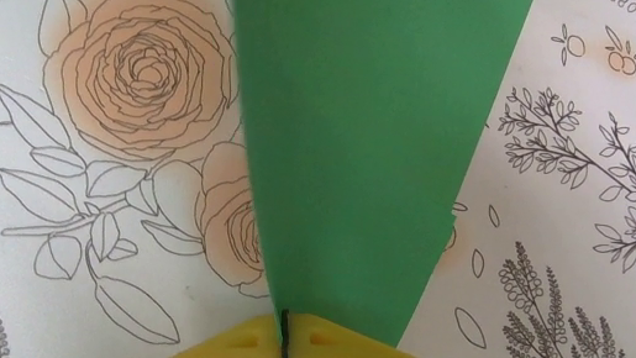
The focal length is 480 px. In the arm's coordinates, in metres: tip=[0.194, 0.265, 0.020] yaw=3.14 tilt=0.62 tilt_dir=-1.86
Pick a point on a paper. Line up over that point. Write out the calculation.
Paper: at (373, 106)
Where the gripper would land: (274, 329)
Error right in the picture ≈ 0.023 m
Error up in the picture ≈ 0.048 m
Picture right, in the arm's axes = (cos(yaw), sin(yaw)) = (cos(3.14), sin(3.14)) = (-1.000, 0.002)
Picture up, in the arm's axes = (-sin(yaw), cos(yaw)) = (-0.002, -1.000)
Move = error right · picture right + error up · picture up = 0.023 · (-1.000, 0.002) + 0.048 · (-0.002, -1.000) = (-0.023, -0.048) m
Goal = tip + move = (0.194, 0.265) + (-0.023, -0.048) = (0.171, 0.217) m
Length of the move = √((-0.023)² + (-0.048)²) = 0.053 m
Already lined up (within 0.02 m)? 0.053 ≥ 0.02, so no
